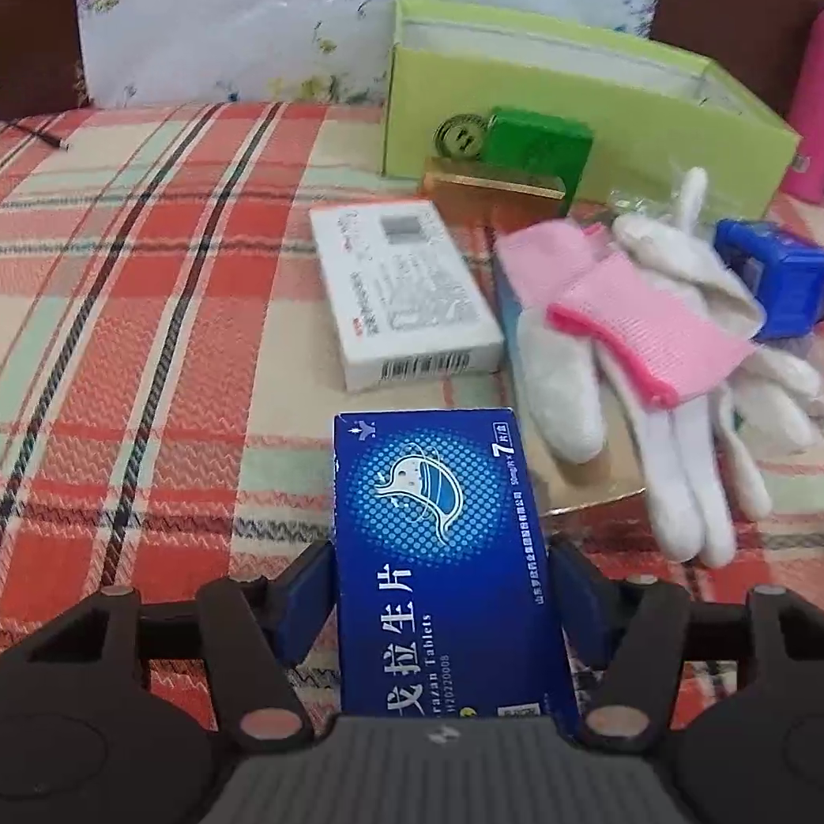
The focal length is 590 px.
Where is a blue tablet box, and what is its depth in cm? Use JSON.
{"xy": [448, 563], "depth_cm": 14.2}
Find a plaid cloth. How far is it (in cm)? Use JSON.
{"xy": [57, 350], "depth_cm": 22.3}
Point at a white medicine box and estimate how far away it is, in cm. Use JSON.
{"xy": [404, 295], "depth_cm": 24.8}
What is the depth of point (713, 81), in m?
0.408
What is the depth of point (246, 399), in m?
0.224
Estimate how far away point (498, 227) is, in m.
0.325
